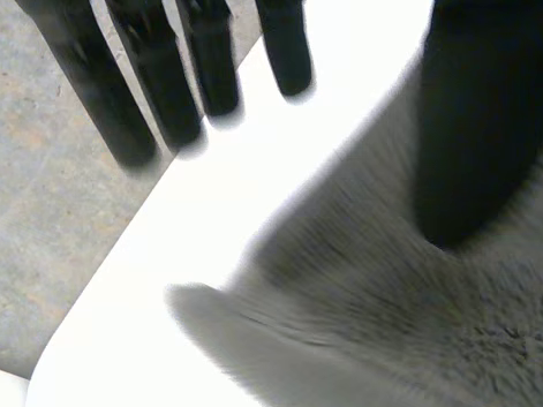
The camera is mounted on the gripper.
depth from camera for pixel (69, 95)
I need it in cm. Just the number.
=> 51.5
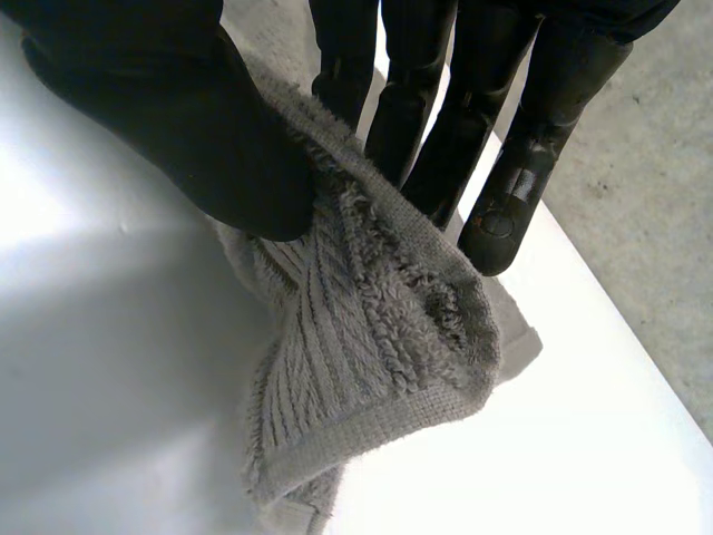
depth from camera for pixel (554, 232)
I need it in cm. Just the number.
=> 62.6
